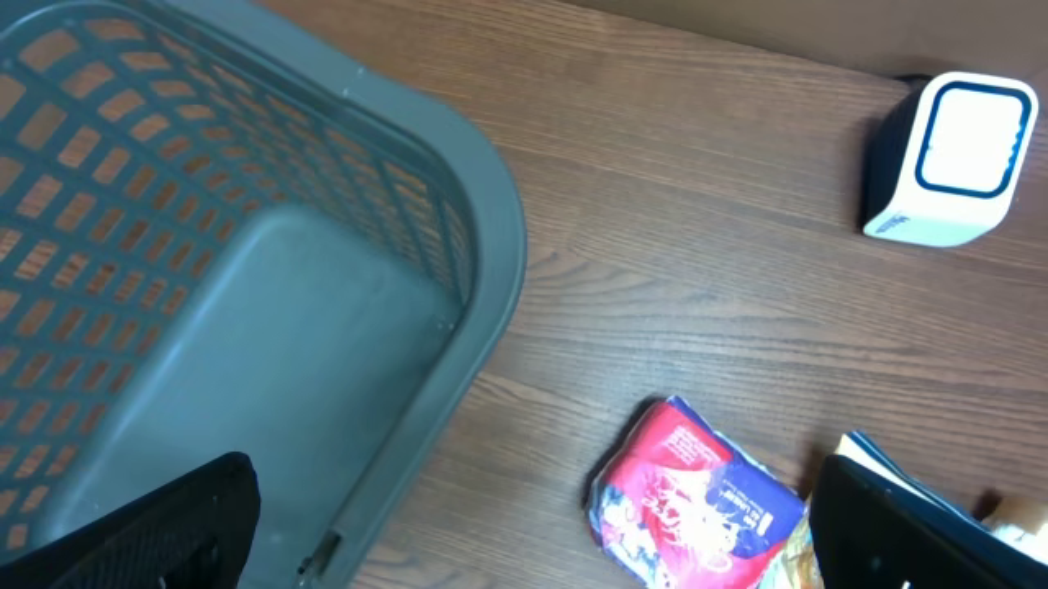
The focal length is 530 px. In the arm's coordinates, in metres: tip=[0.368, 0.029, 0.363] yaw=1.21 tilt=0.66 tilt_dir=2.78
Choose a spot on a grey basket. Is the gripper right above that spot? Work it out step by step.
Grey basket: pixel (264, 218)
Spot straight below the gripper: (520, 420)
Gap right in the image ≈ -0.227 m
Gap up in the image ≈ 0.171 m
Image right, in the arm's axes = (cos(yaw), sin(yaw)) = (cos(1.21), sin(1.21)) = (0.353, 0.936)
Image up, in the arm's axes = (-sin(yaw), cos(yaw)) = (-0.936, 0.353)
Move = gap right × image right + gap up × image up = -0.227 × (0.353, 0.936) + 0.171 × (-0.936, 0.353) = (-0.240, -0.152) m
Target = tip + move = (0.368, 0.029) + (-0.240, -0.152) = (0.128, -0.123) m
Length of the move = √((-0.240)² + (-0.152)²) = 0.284 m
Lined up (within 0.02 m)? 0.284 ≥ 0.02, so no
